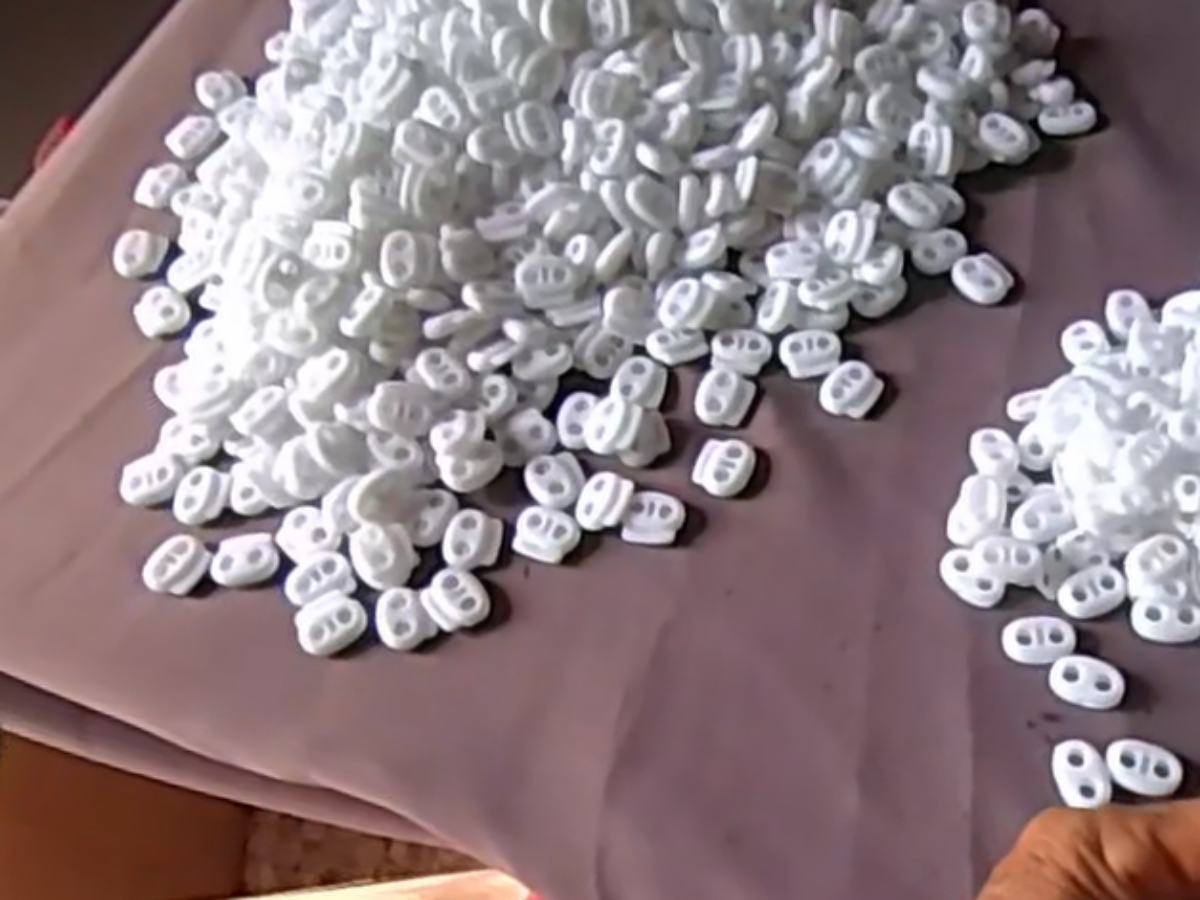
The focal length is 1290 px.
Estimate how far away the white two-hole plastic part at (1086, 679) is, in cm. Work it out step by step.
Opposite edges: (1048, 672), (1126, 691)
Real span ≈ 2.5 cm
Apparent span = √((1126 − 1048)² + (691 − 672)²) = 80 px
Distance = focal length × real span / apparent span = 1290 × 2.5 / 80 = 40.3 cm
